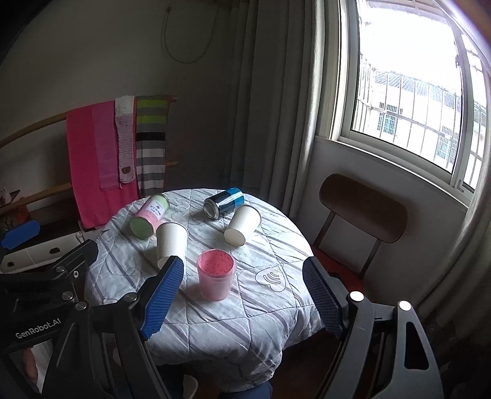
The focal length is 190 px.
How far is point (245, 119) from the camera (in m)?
1.186
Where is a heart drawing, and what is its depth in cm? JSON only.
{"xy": [272, 277], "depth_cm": 35.0}
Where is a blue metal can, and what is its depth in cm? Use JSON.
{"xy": [224, 203], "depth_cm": 50.9}
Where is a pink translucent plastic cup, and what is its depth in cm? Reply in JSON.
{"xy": [217, 266], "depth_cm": 30.4}
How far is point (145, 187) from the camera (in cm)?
113.2
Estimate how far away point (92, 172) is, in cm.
88.0
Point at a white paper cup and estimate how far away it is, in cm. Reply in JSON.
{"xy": [246, 219], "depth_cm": 43.2}
